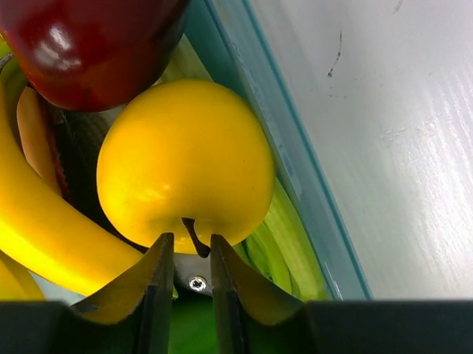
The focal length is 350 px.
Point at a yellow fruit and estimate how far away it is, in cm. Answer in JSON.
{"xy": [186, 151], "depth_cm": 14.3}
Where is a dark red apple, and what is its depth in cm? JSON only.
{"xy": [90, 40], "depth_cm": 12.6}
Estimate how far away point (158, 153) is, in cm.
14.2
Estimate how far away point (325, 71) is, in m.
0.20
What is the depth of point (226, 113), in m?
0.15
